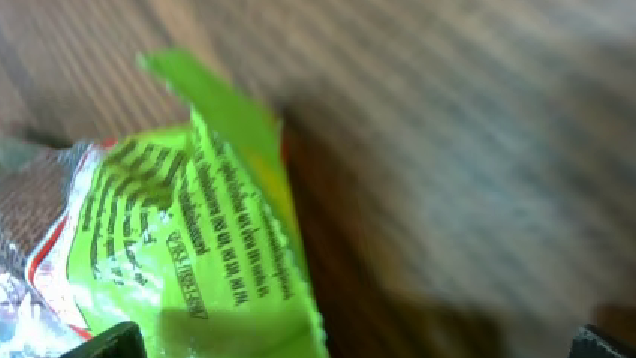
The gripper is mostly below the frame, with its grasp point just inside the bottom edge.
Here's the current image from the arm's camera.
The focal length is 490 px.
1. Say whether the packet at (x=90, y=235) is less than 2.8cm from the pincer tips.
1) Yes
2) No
2) No
